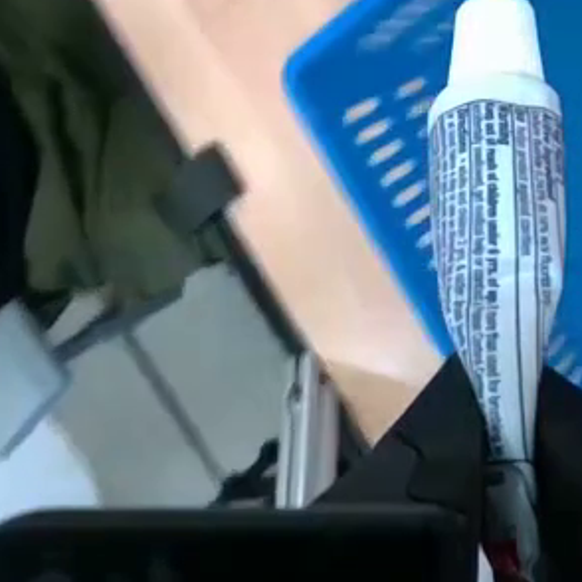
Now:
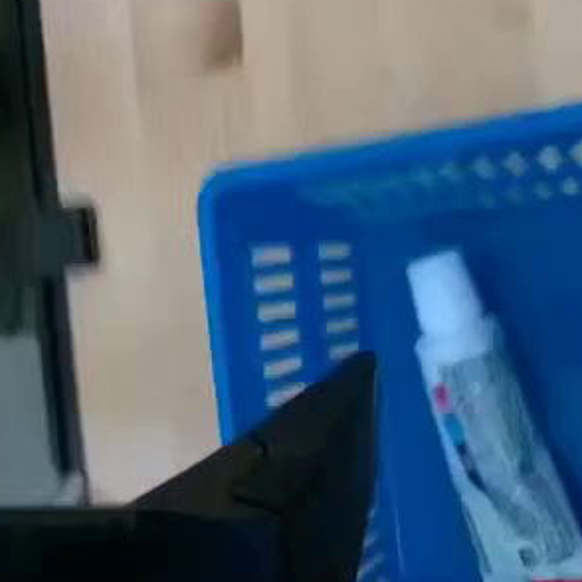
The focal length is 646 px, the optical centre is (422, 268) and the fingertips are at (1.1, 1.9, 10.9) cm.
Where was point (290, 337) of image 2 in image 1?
[401, 171]
